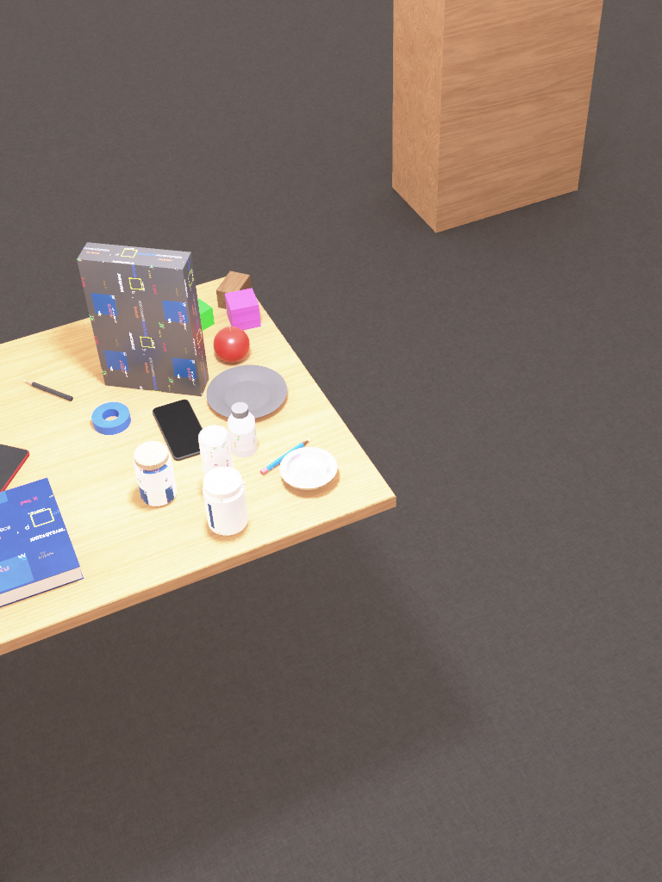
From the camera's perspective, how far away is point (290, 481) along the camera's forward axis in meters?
2.061

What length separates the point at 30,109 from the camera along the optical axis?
4558 millimetres

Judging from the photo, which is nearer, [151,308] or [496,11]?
[151,308]

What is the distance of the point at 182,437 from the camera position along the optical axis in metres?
2.150

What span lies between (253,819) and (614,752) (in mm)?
778

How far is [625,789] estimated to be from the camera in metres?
2.414

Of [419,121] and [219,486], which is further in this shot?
[419,121]

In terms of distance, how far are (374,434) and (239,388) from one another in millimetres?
993

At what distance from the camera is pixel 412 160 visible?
3.850 m

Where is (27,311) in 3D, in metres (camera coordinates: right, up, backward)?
(-0.954, 0.407, -3.637)

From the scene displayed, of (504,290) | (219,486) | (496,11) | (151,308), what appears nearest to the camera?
(219,486)

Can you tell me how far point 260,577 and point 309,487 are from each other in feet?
2.761

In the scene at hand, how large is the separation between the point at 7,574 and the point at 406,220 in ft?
7.803

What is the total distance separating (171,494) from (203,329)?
1.579 feet

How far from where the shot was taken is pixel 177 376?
2217mm

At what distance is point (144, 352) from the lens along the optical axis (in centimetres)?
219.0

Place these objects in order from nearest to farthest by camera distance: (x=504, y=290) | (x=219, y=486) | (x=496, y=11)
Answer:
(x=219, y=486)
(x=496, y=11)
(x=504, y=290)

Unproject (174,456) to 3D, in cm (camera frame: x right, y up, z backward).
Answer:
(-28.6, -2.8, -211.7)

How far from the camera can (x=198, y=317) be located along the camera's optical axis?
215.9cm

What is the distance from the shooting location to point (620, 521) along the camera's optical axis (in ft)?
9.643

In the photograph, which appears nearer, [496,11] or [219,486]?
[219,486]

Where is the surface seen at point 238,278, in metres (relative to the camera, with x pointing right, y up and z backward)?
(-0.195, 0.341, -2.433)

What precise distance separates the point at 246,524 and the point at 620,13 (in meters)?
3.866
